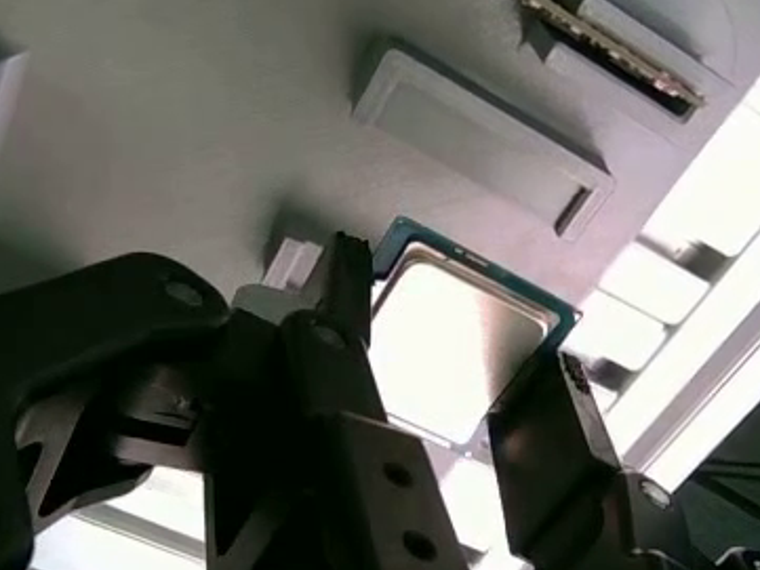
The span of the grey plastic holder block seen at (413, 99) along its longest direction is 2.3 in.
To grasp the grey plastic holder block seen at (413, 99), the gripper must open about 0.7 in.
